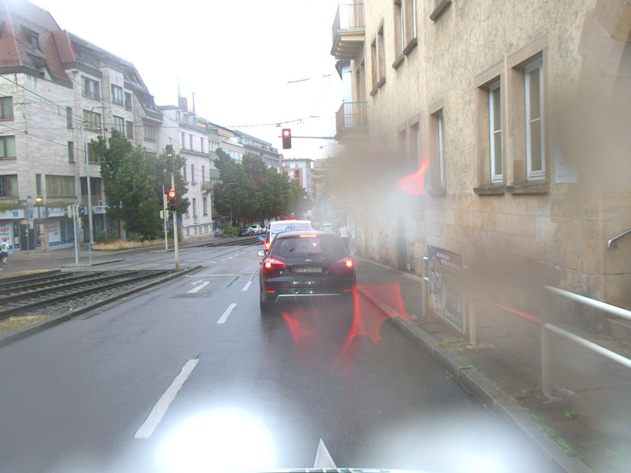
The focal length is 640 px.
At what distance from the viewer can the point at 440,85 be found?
1454 cm

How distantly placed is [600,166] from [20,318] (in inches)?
376

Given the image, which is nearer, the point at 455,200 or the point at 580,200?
the point at 580,200

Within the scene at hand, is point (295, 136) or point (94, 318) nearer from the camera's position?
point (94, 318)

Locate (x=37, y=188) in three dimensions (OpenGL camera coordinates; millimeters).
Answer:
(-24043, 3942, -54746)

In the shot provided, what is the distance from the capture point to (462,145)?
42.6ft

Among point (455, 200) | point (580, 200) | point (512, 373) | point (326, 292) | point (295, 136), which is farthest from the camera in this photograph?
point (295, 136)

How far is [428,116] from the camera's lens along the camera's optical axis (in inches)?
624

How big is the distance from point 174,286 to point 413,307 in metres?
9.24

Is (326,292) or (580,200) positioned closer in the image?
(580,200)

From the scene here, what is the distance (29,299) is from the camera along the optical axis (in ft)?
55.4

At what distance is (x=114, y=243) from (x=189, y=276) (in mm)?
39988

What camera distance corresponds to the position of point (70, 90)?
2381 inches

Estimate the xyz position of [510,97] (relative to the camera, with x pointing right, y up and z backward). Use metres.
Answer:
(3.11, 2.11, -10.20)

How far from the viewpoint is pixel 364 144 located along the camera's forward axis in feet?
94.1

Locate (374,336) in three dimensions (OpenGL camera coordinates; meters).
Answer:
(0.83, -1.34, -9.00)

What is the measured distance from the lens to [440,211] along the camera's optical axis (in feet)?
49.0

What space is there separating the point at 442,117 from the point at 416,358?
912 cm

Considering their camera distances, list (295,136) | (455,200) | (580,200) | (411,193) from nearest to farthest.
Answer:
(580,200) → (455,200) → (411,193) → (295,136)

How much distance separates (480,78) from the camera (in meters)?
11.6

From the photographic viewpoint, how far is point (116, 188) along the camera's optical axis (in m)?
59.3

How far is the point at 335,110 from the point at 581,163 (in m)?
23.0

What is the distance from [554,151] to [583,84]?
42.5 inches
